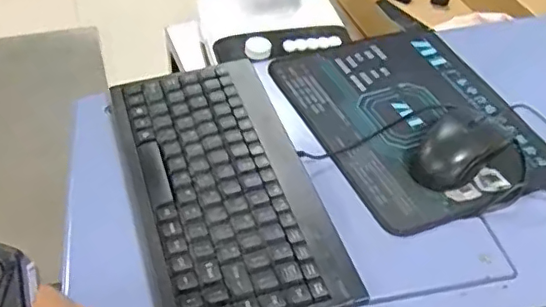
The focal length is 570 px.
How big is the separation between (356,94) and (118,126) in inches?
9.82

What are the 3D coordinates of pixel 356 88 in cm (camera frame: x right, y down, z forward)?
(8.7, -6.7, 62.6)

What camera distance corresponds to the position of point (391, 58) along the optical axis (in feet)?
2.192

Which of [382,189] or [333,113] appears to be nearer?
[382,189]

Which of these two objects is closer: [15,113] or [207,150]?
[207,150]

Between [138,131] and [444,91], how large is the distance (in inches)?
12.76

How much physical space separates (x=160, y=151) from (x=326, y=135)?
0.159 metres

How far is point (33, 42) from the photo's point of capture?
105.4 cm

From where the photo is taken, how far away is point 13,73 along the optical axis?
1054 millimetres

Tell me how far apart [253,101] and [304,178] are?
0.109 metres

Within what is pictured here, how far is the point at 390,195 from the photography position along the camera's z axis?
1.689 ft

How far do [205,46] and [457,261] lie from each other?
800 mm

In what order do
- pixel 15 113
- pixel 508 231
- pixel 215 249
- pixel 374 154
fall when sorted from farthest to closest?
pixel 15 113 > pixel 374 154 > pixel 508 231 > pixel 215 249

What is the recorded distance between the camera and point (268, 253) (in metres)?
0.433

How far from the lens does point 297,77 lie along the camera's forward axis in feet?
2.059

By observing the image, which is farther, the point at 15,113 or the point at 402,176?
the point at 15,113

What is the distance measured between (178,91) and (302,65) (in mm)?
152

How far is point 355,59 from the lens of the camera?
2.166 feet

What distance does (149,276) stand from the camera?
43.0 cm

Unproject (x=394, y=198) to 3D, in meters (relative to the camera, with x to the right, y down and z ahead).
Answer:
(0.106, 0.040, 0.513)

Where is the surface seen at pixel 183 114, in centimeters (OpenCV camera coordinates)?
(-8.5, -3.6, 54.1)

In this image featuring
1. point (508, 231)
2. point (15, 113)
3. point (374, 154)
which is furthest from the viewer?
point (15, 113)

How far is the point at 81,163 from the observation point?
1.796ft
